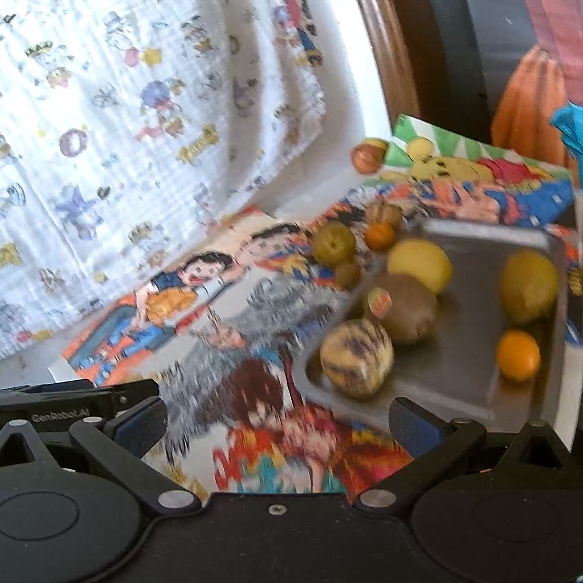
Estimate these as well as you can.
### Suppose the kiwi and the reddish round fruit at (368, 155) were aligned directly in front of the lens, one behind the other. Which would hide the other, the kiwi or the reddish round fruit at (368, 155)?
The kiwi.

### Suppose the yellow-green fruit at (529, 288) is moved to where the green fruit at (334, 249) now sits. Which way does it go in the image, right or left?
Left.

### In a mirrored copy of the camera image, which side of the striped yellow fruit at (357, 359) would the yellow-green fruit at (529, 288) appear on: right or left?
Left.

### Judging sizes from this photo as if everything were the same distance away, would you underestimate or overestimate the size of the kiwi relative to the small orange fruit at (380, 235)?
Overestimate.

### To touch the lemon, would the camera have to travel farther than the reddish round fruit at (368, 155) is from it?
No.

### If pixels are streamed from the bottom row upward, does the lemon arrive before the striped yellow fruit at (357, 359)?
No.

